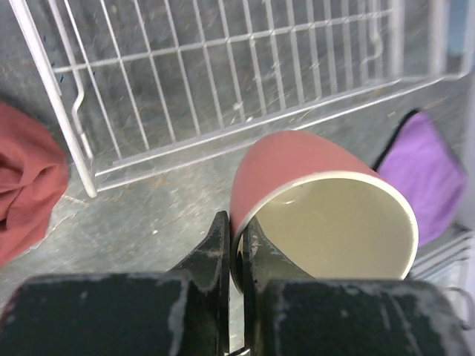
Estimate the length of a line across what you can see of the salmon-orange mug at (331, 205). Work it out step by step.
Physical span ≈ 7.3 cm
Endpoints: (230, 213), (405, 200)
Span in pixels = √((405 - 230)² + (213 - 200)²) = 175 px
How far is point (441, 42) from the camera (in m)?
0.489
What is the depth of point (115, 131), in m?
0.299
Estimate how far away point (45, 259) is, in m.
0.299
